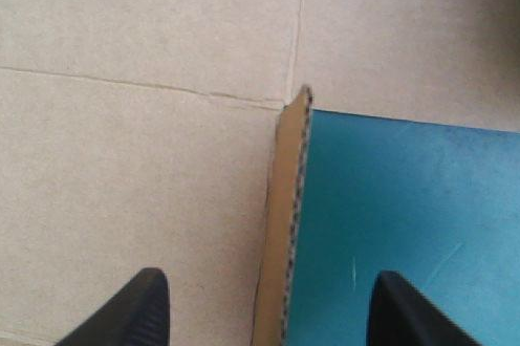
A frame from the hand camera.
Distance from the claw tips to the teal-green cover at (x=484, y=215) is estimated at 8.7 centimetres.
